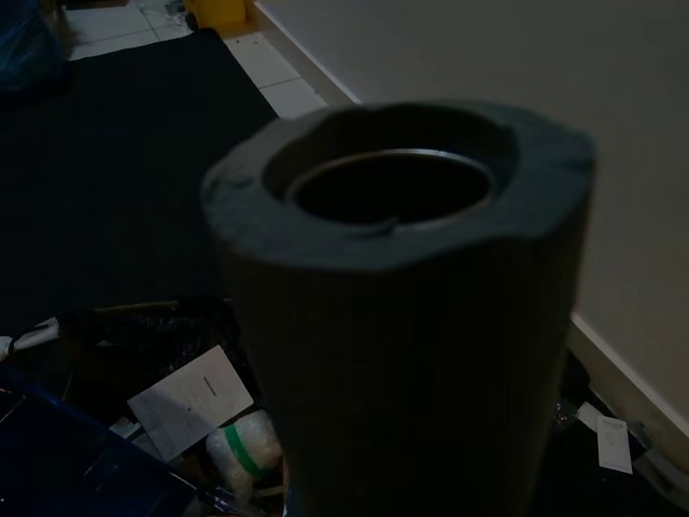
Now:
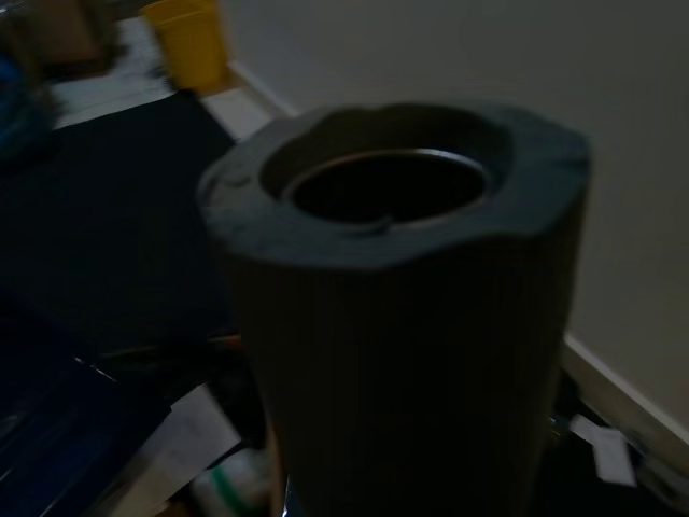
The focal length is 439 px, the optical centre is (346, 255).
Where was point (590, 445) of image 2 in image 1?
[594, 433]
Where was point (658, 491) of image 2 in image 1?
[655, 482]
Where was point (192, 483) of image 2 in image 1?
[206, 439]
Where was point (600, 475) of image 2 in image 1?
[601, 463]
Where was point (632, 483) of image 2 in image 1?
[630, 471]
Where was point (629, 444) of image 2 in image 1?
[631, 434]
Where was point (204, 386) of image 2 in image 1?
[219, 347]
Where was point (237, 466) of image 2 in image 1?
[249, 427]
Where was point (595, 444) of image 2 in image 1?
[599, 432]
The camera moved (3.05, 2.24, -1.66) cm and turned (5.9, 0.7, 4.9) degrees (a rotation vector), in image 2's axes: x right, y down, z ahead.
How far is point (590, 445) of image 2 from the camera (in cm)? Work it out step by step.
In image 1: (594, 433)
Lens distortion: small
Without the rotation = (594, 433) rotated by (-5.9, -0.7, -4.9) degrees = (615, 464)
Parallax in x = 615 - 590 = 25 px
Pixels from centre = 615 - 346 = 269 px
Depth = (focal length · move right - pixels from centre · move ahead) / parallax = (439 · 3.05 - 269 · (-1.66)) / 25 = (1338.95 - (-446.54)) / 25 = 1785.49 / 25 = 71.4 cm
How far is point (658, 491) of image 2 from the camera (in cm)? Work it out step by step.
In image 1: (655, 482)
Lens distortion: small
Without the rotation = (655, 482) rotated by (-5.9, -0.7, -4.9) degrees = (686, 511)
Parallax in x = 686 - 658 = 28 px
Pixels from centre = 686 - 346 = 340 px
Depth = (focal length · move right - pixels from centre · move ahead) / parallax = (439 · 3.05 - 340 · (-1.66)) / 28 = (1338.95 - (-564.4)) / 28 = 1903.35 / 28 = 68.0 cm
